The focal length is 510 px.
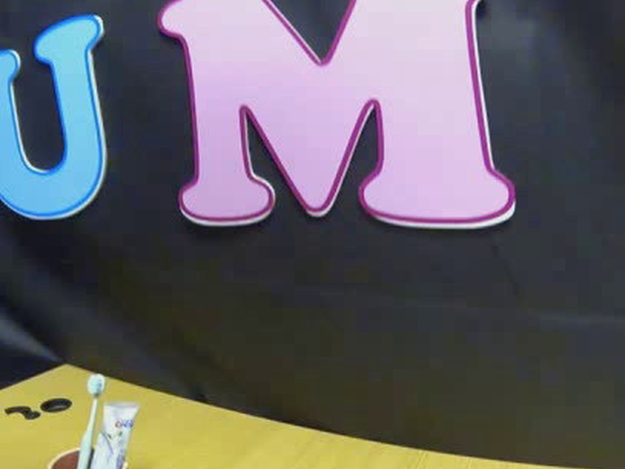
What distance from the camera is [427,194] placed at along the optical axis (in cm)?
47.0

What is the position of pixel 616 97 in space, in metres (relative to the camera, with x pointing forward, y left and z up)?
(0.381, -0.287, 0.148)

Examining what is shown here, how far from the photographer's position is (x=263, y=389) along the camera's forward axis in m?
0.631

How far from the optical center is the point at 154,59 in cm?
53.4

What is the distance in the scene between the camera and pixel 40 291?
0.736 m

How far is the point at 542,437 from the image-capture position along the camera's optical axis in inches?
19.13

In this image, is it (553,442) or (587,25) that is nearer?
(587,25)

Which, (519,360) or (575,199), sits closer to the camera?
(575,199)

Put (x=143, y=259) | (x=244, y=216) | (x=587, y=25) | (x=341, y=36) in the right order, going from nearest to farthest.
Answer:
(x=587, y=25), (x=341, y=36), (x=244, y=216), (x=143, y=259)

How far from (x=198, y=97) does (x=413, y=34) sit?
0.805 ft

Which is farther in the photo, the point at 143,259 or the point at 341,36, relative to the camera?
the point at 143,259

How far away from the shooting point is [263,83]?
498mm

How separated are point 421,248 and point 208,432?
403 mm

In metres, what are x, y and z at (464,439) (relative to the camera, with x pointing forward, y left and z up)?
(0.529, -0.192, -0.267)

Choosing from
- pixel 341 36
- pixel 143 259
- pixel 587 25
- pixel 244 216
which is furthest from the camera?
pixel 143 259

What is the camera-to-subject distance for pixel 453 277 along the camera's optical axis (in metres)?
0.483

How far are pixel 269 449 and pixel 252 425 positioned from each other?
0.074m

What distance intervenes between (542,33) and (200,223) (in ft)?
1.454

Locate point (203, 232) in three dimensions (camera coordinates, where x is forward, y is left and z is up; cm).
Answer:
(57.9, 12.8, 0.3)

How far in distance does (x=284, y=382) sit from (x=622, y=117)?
1.708 feet

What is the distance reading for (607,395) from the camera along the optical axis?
1.457 ft

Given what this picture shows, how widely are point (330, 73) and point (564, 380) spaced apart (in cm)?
42.9

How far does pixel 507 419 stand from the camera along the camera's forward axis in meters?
0.499
